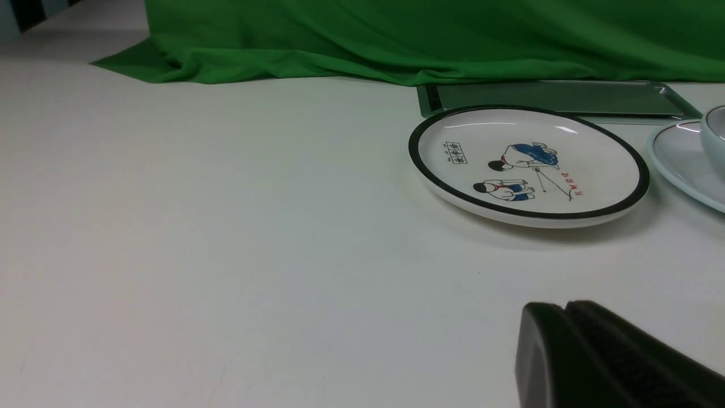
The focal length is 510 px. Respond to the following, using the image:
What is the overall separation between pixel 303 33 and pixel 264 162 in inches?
8.97

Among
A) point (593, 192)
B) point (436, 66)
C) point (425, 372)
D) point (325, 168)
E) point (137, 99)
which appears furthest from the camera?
point (436, 66)

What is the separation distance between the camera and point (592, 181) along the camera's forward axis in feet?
1.379

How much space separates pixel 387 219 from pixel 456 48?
1.014ft

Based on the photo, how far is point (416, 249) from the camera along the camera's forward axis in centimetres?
35.7

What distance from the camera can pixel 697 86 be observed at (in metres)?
0.617

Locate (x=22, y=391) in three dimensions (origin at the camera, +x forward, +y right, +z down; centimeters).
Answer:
(26.0, -17.4, 9.2)

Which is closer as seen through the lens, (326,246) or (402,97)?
(326,246)

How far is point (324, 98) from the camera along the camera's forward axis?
57.0 centimetres

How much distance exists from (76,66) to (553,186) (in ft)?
1.876

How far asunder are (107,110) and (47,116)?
0.184 feet

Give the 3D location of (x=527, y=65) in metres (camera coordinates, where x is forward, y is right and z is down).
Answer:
(0.599, 0.191, -0.169)

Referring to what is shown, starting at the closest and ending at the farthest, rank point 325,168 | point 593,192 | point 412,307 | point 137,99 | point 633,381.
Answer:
point 633,381, point 412,307, point 593,192, point 325,168, point 137,99

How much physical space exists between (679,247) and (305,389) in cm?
28.2

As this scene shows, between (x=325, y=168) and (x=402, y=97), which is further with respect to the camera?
(x=402, y=97)

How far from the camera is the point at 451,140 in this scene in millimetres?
474

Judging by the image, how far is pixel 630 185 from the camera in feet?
1.302

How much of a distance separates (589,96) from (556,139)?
0.140 metres

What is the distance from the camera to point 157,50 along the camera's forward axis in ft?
2.105

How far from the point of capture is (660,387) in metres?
0.087

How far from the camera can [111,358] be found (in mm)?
278

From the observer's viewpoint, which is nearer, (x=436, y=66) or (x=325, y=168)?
(x=325, y=168)

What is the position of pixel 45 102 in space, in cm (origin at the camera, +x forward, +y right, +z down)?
(54.4, -33.8, -11.5)
